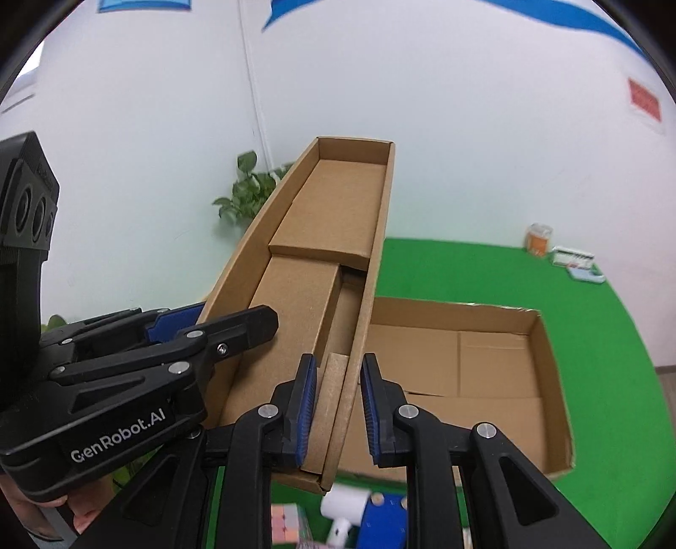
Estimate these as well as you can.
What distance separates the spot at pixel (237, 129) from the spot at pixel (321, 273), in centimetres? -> 91.9 cm.
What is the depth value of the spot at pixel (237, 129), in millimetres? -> 770 mm.
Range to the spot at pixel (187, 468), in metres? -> 0.051 m.
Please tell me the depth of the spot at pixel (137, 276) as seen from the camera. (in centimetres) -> 54.6 cm.
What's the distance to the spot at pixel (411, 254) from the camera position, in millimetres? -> 901 mm.
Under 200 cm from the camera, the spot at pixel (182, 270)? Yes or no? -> Yes.
